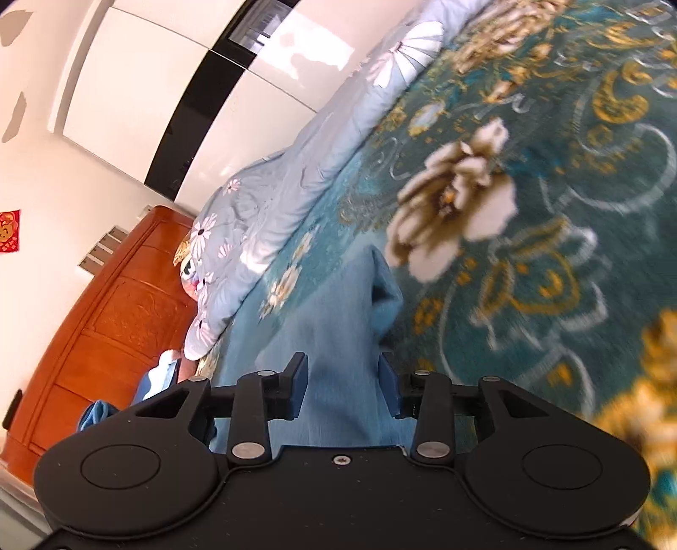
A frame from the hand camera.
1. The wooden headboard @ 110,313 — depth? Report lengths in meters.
1.073
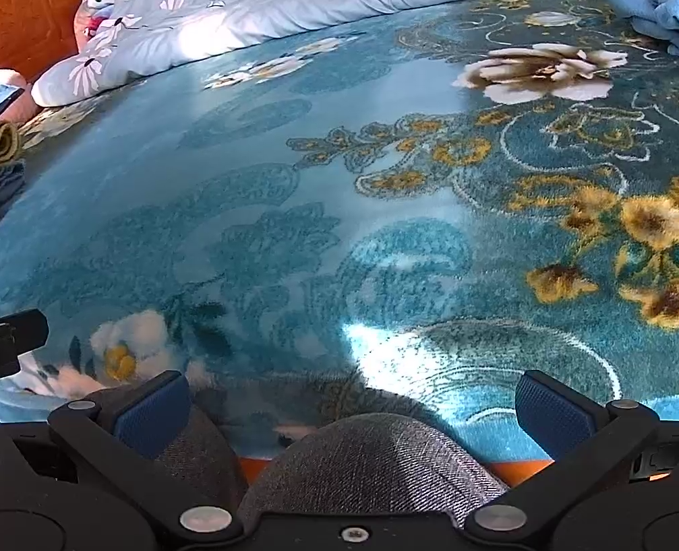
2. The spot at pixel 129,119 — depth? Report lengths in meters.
0.656
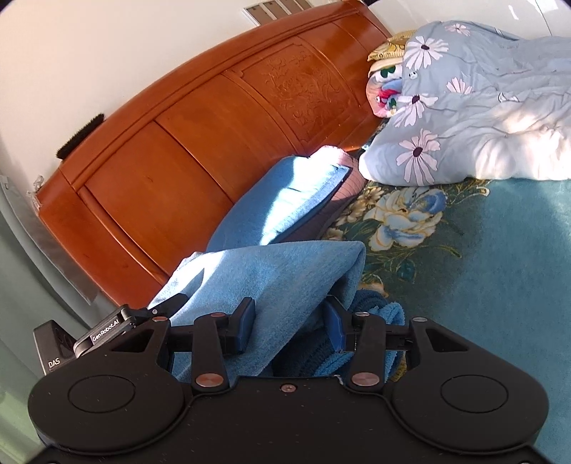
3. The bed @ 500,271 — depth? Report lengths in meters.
0.285
